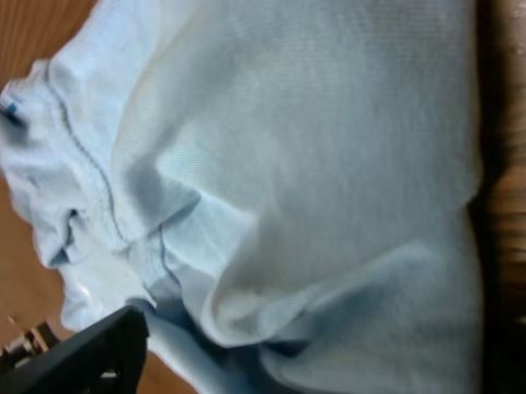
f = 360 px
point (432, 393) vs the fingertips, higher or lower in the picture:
lower
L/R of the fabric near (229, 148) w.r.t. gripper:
left
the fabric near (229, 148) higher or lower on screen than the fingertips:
higher
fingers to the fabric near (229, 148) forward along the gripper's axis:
0.9 centimeters
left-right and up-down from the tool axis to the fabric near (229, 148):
1.5 centimeters to the left; 4.6 centimeters up
